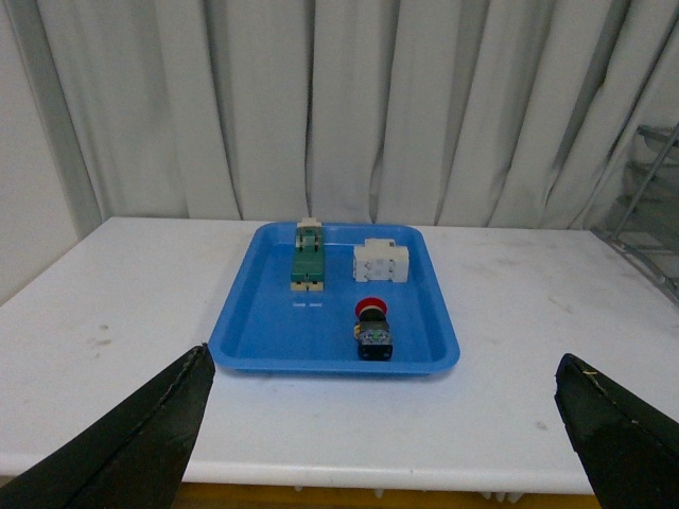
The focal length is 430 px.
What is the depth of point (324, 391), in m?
0.436
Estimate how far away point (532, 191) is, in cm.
70.4
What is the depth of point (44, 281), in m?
0.603
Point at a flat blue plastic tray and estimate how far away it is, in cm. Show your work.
Location: (266, 330)
Edge pixels: (228, 296), (444, 302)
Span in pixels = √((444 − 228)² + (302 − 296)²) = 216 px
Real span ≈ 26.0 cm
Depth = focal length × real span / span in pixels = 430 × 26.0 / 216 = 51.8 cm
